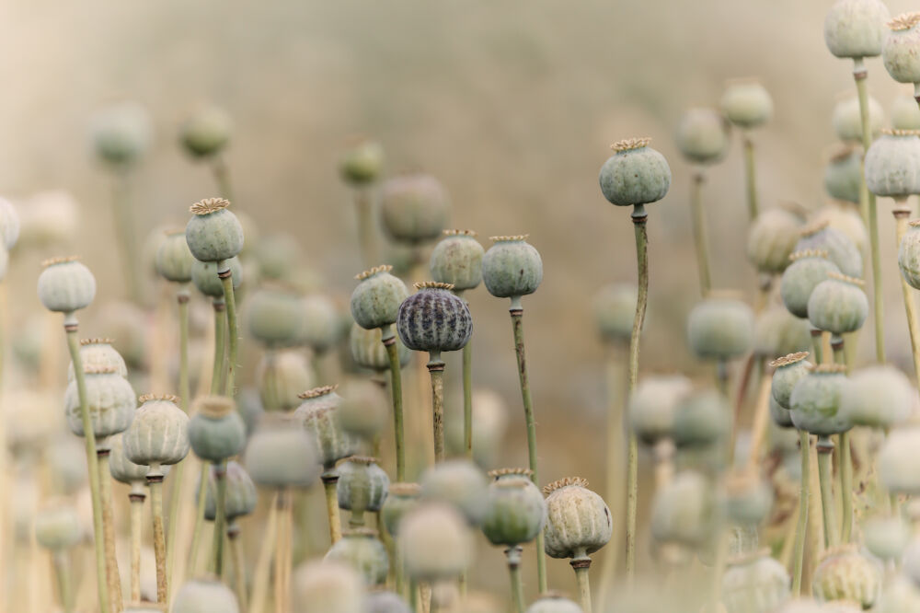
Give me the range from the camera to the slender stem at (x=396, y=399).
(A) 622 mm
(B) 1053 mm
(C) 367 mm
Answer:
B
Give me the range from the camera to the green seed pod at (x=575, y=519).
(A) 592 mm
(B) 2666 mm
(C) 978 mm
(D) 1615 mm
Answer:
C
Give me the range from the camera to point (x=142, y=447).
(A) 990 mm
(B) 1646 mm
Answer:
A
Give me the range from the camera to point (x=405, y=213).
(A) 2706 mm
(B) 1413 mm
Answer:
B
